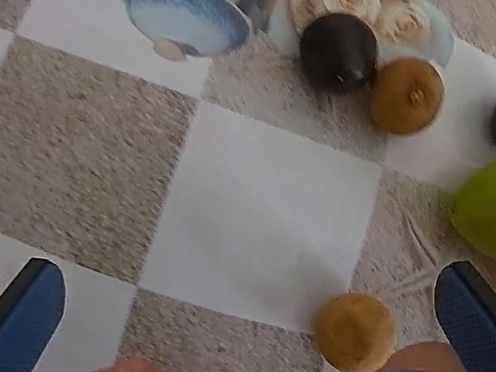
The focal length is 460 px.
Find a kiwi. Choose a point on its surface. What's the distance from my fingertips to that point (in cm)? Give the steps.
Where the fingertips would meet: pixel (246, 247), depth ≈ 13.1 cm
Kiwi: pixel (409, 90), depth ≈ 13.5 cm
Forward = object depth - fingertip depth = 13.5 - 13.1 = 0.4 cm
Right of the fingertips ≈ 5.1 cm
Down from the fingertips ≈ -4.7 cm
Total distance = √(forward² + right² + down²) = √(0.4² + 5.1² + (-4.7)²) = 6.9 cm
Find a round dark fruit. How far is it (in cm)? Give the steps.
Position in the image: (340, 50)
Edge pixels: (338, 13), (338, 93)
Size in pixels = 93 - 13 = 80 px
Physical size ≈ 2.5 cm
Depth = focal length · physical size / size in pixels = 460 · 2.5 / 80 = 14.4 cm
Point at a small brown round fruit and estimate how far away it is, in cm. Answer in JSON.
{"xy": [352, 327], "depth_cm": 12.1}
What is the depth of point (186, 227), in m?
0.14
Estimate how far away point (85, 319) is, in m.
0.12
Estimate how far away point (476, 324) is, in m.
0.09
